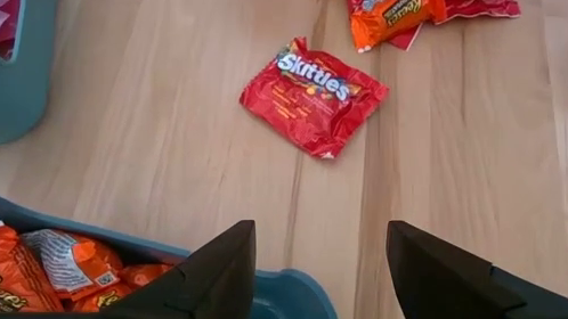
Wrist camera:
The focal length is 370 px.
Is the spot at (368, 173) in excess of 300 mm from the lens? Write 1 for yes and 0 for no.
0

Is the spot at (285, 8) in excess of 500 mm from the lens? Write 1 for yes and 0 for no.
0

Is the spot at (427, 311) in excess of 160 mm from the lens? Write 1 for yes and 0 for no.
0

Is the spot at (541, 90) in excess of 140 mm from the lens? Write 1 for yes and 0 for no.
1

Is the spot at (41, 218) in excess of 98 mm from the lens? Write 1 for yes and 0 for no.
1

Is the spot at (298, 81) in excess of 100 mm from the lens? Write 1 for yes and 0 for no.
1

